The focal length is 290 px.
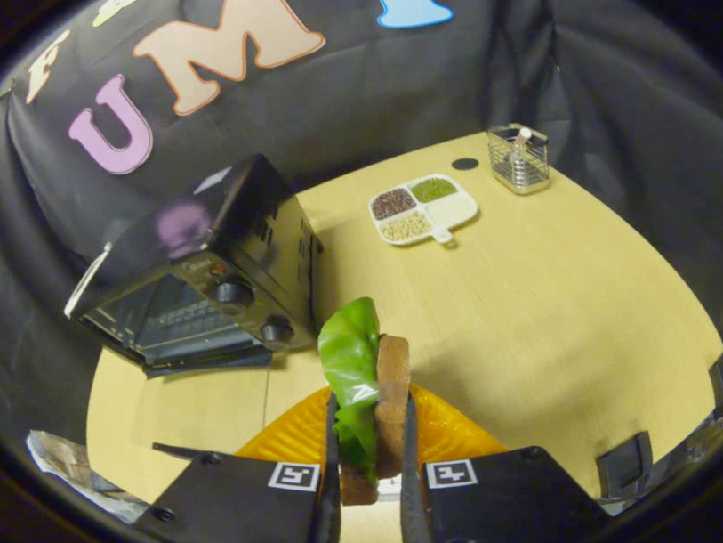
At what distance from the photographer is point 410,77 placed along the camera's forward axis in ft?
1.615

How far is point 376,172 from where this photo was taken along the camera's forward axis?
1.999 feet

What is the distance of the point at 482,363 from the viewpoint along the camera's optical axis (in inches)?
9.74

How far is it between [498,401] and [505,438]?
42mm

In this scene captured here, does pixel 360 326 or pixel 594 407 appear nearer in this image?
pixel 360 326

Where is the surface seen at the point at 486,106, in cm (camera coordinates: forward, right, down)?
(54.9, 29.8, -45.8)

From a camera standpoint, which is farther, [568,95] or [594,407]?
[568,95]

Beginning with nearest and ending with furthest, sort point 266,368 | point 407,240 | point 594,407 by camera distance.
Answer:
point 594,407, point 266,368, point 407,240

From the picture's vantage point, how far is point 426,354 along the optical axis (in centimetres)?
27.6

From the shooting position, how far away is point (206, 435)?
27.1 cm

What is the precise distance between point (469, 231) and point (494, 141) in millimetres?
185

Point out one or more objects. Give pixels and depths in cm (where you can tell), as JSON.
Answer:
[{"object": "pale wood-grain table", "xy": [578, 313], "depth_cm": 23.8}, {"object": "orange plate", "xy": [454, 438], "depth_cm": 8.4}, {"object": "toaster oven", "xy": [214, 277], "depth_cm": 22.6}, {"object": "food", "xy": [373, 393], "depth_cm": 11.2}, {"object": "small wire-mesh holder", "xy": [518, 158]}]

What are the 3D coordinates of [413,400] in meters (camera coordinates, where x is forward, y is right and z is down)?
(0.113, 0.022, 0.063)

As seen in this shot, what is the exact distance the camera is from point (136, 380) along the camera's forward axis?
38.1cm

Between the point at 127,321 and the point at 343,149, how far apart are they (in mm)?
600

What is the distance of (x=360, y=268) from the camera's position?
1.309 feet

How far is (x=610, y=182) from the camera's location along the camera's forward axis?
54.9 centimetres

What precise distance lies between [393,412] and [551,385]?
0.191 meters
